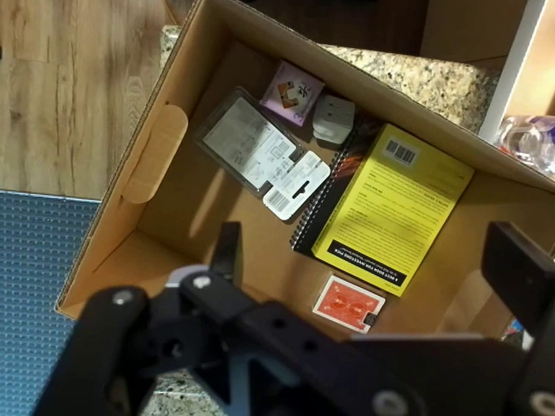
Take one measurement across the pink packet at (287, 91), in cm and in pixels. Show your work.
Real span ≈ 6.0 cm
Endpoints: (270, 82), (313, 105)
Apparent span = √((313 - 270)² + (105 - 82)²) = 49 px
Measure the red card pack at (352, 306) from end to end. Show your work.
Real span ≈ 9.3 cm
Endpoints: (320, 292), (375, 317)
Apparent span = √((375 - 320)² + (317 - 292)²) = 60 px
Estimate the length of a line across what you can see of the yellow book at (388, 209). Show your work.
Real span ≈ 14.5 cm
Endpoints: (348, 186), (435, 237)
Apparent span = √((435 - 348)² + (237 - 186)²) = 101 px
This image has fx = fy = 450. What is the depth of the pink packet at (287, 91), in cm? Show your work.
Depth = focal length · real span / apparent span = 450 · 6.0 / 49 = 55.1 cm
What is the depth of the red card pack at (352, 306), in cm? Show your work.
Depth = focal length · real span / apparent span = 450 · 9.3 / 60 = 69.8 cm
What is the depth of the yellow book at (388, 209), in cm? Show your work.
Depth = focal length · real span / apparent span = 450 · 14.5 / 101 = 64.6 cm
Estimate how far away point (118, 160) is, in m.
1.52
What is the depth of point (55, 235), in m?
1.56
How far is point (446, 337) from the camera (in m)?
0.10
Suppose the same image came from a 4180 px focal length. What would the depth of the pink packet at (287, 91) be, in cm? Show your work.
Depth = focal length · real span / apparent span = 4180 · 6.0 / 49 = 511.8 cm
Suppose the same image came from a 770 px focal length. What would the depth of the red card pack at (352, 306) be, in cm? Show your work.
Depth = focal length · real span / apparent span = 770 · 9.3 / 60 = 119.4 cm
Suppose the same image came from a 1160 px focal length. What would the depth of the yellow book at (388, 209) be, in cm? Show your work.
Depth = focal length · real span / apparent span = 1160 · 14.5 / 101 = 166.5 cm
